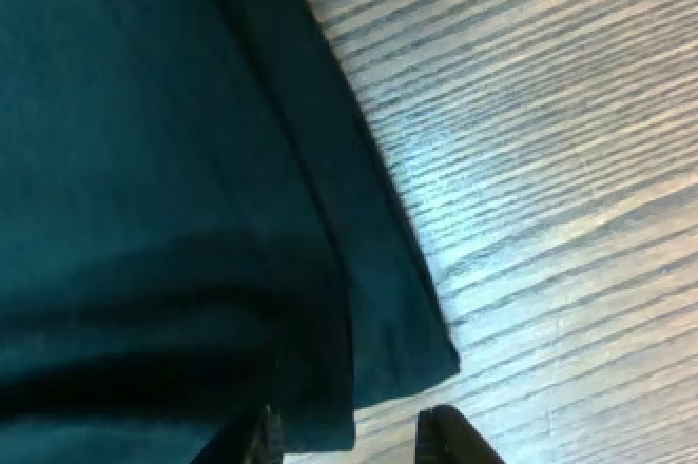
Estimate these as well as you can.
Query: Would moving the gripper 200 mm in its pointing direction leave it still before the dark cloth at column 45, row 241? Write 1 for yes and 0 for no.
Result: 0
Query: How far to the side of the end effector does the dark cloth at column 45, row 241 lie?
Result: Left by 76 mm
